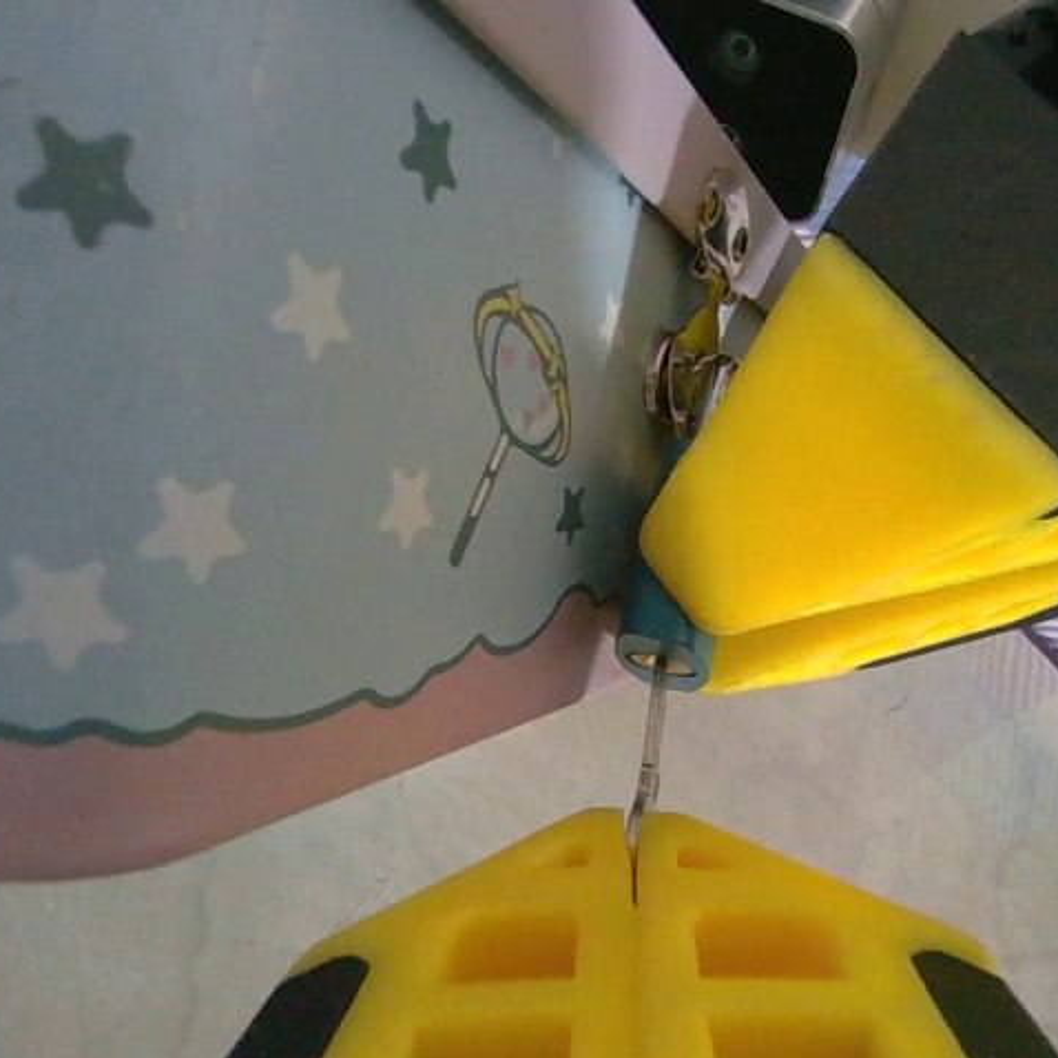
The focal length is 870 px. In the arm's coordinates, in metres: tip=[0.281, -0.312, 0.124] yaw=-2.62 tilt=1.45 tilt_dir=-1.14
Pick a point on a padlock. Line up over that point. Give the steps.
Padlock: at (660, 645)
Going straight down, the gripper lands: below the image
Gap right in the image ≈ -0.010 m
Gap up in the image ≈ 0.014 m
Image right, in the arm's axes = (cos(yaw), sin(yaw)) = (cos(-2.62), sin(-2.62)) = (-0.867, -0.498)
Image up, in the arm's axes = (-sin(yaw), cos(yaw)) = (0.498, -0.867)
Move = gap right × image right + gap up × image up = -0.010 × (-0.867, -0.498) + 0.014 × (0.498, -0.867) = (0.016, -0.007) m
Target = tip + move = (0.281, -0.312) + (0.016, -0.007) = (0.297, -0.319) m
Length of the move = √(0.016² + (-0.007)²) = 0.017 m
Lined up before the move (within 0.02 m)? 0.017 < 0.02, so yes
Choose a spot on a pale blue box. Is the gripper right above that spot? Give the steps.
Pale blue box: at (222, 443)
Going straight down, the gripper lands: below the image
Gap right in the image ≈ -0.054 m
Gap up in the image ≈ -0.009 m (as if seen from straight overhead; perspective puts the point's pixel above the landing spot)
Image right, in the arm's axes = (cos(yaw), sin(yaw)) = (cos(-2.62), sin(-2.62)) = (-0.867, -0.498)
Image up, in the arm's axes = (-sin(yaw), cos(yaw)) = (0.498, -0.867)
Move = gap right × image right + gap up × image up = -0.054 × (-0.867, -0.498) + (-0.009) × (0.498, -0.867) = (0.042, 0.035) m
Target = tip + move = (0.281, -0.312) + (0.042, 0.035) = (0.323, -0.277) m
Length of the move = √(0.042² + 0.035²) = 0.055 m
Lined up (within 0.02 m)? 0.055 ≥ 0.02, so no
